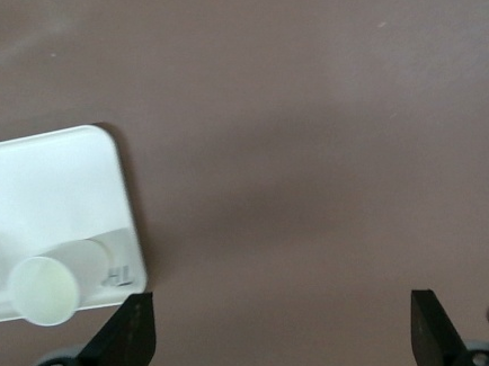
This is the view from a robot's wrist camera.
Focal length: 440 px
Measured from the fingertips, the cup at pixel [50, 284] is 39.0 centimeters away.
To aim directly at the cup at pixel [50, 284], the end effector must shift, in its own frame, down.
